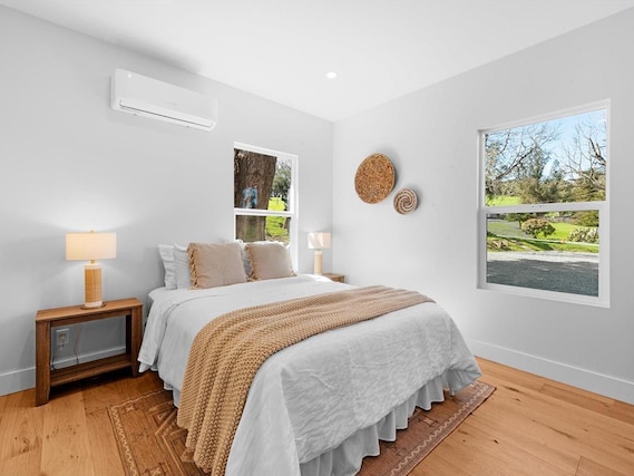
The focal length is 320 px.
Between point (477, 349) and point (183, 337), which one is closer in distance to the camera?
point (183, 337)

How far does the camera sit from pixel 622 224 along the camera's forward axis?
2.19 metres

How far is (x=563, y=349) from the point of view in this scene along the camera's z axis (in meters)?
2.44

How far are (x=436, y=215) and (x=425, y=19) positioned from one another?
5.66ft

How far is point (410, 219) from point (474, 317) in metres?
1.18

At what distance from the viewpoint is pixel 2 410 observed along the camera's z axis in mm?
2037

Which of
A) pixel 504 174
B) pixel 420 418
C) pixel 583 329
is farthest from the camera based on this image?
pixel 504 174

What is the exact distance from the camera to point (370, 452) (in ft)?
5.25

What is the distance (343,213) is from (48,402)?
3338 millimetres

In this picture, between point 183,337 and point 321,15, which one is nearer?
point 183,337

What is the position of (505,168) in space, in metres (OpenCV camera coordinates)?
(1.76, -0.65, 2.92)

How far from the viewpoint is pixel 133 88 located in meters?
2.58

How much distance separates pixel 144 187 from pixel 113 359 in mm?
1435

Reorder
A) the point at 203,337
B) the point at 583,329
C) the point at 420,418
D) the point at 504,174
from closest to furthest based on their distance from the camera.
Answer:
the point at 203,337 → the point at 420,418 → the point at 583,329 → the point at 504,174

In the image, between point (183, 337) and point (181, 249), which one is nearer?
point (183, 337)

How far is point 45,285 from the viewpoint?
240cm

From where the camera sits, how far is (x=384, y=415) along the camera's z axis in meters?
1.62

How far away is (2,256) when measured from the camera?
7.40 ft

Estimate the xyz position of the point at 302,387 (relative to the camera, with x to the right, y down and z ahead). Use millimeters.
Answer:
(-58, 619, 1311)

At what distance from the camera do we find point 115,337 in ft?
8.90

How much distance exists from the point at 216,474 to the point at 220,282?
161 cm

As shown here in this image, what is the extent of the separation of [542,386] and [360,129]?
3224 mm

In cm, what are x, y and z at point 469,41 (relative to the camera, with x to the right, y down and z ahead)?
(125, -160, 255)
